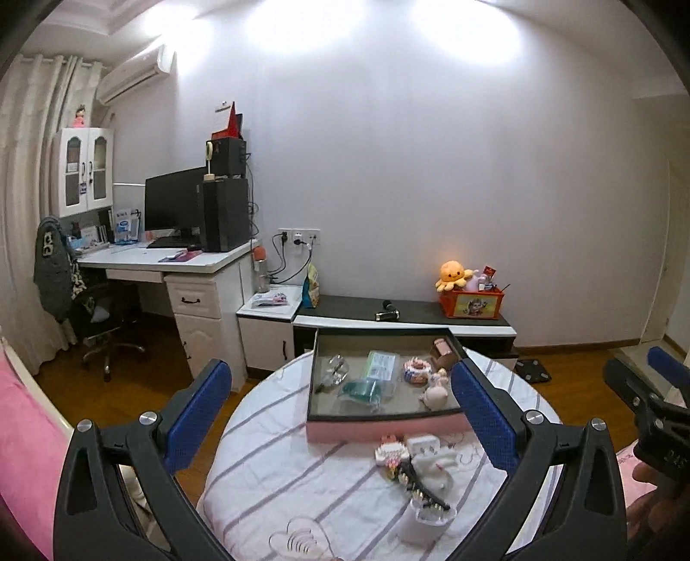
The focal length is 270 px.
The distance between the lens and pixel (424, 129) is 1.23m.
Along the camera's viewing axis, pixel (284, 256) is 1.55m out.
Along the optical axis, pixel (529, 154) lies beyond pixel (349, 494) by 0.92m.
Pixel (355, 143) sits 1.30m from the camera.
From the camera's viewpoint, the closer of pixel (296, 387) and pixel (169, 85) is pixel (296, 387).
